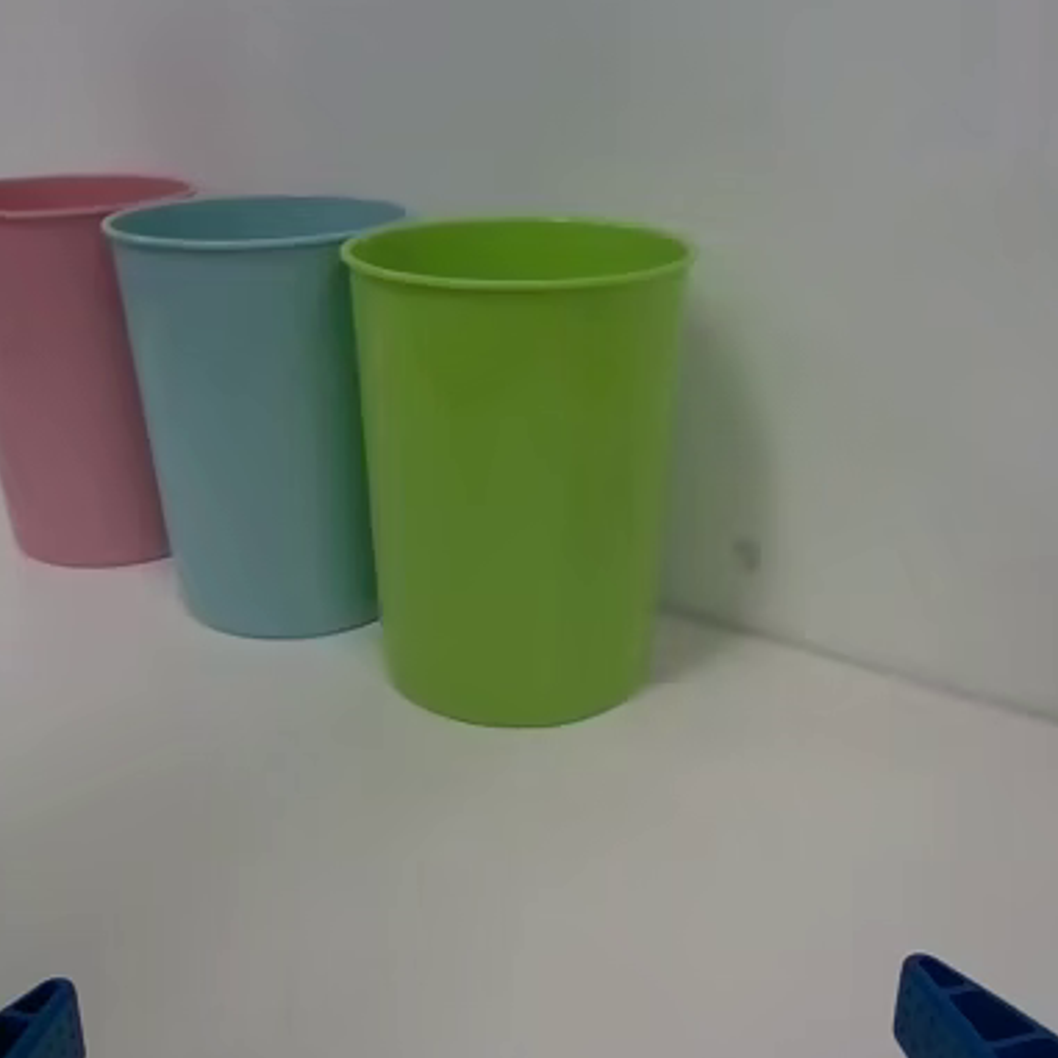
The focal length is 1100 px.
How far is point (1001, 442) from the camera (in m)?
0.535
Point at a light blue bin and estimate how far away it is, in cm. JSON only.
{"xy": [254, 406], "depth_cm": 56.7}
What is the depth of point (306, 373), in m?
0.561
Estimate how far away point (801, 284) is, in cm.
55.0
